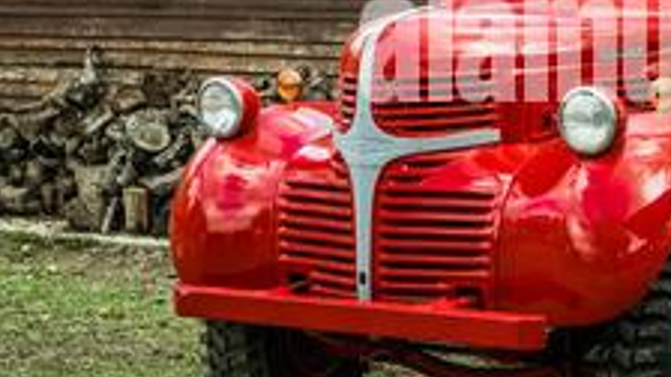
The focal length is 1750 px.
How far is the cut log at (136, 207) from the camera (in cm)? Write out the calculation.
Endpoints: (135, 186), (136, 234)
True size ≈ 30.4 cm
Apparent size = √((136 - 135)² + (234 - 186)²) = 48 px
Distance = focal length × true size / apparent size = 1750 × 30.4 / 48 = 1108.3 cm
